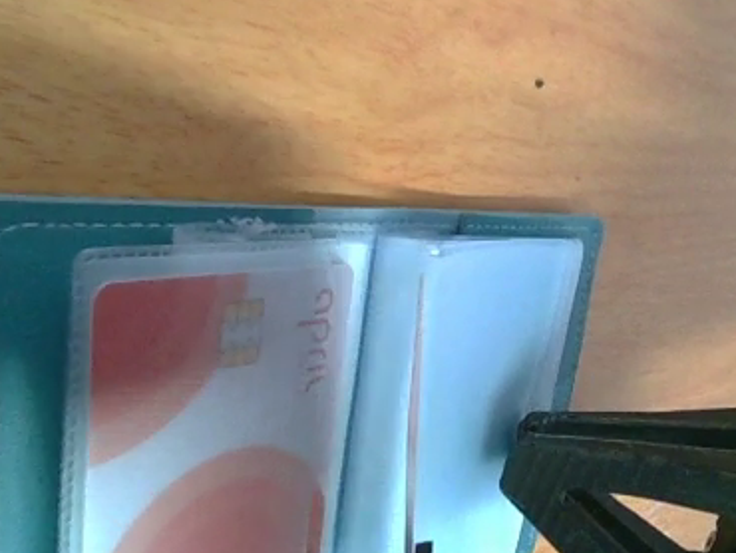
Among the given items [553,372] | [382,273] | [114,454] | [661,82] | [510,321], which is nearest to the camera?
[114,454]

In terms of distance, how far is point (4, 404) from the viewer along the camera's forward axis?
0.363 ft

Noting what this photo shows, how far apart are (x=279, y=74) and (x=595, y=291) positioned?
0.425 ft

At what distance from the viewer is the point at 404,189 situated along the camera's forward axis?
0.16 meters

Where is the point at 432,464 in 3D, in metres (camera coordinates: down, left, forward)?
(0.042, -0.014, 0.169)

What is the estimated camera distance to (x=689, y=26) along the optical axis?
230 mm

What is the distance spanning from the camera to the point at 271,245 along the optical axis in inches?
5.20

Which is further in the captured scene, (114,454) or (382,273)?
(382,273)

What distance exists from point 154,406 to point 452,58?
0.09 metres

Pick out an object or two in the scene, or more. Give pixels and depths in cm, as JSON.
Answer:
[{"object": "credit cards", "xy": [199, 516], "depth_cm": 13.2}]

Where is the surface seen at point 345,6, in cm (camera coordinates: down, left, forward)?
(-4.7, 0.4, 14.1)

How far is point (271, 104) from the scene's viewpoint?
0.14 metres

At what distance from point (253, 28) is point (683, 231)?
0.602 feet

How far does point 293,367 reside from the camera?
140mm

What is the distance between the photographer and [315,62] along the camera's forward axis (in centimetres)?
13.9

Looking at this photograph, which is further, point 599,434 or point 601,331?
point 601,331

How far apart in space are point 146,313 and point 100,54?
1.46 inches

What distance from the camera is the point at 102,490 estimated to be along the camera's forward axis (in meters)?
0.12
